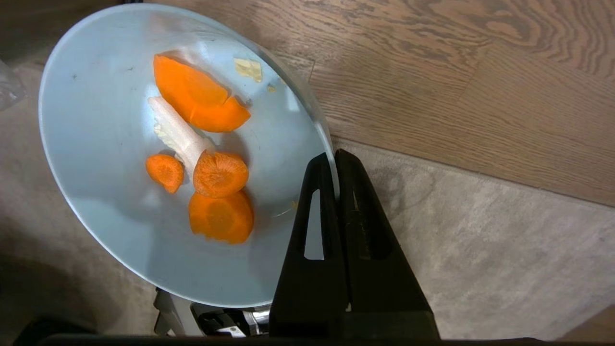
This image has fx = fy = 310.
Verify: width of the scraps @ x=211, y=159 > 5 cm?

No

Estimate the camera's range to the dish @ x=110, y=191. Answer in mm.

Approx. 139 mm

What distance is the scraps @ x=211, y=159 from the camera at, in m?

Approx. 0.139 m

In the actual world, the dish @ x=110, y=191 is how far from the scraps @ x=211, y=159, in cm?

Approx. 4.8 cm

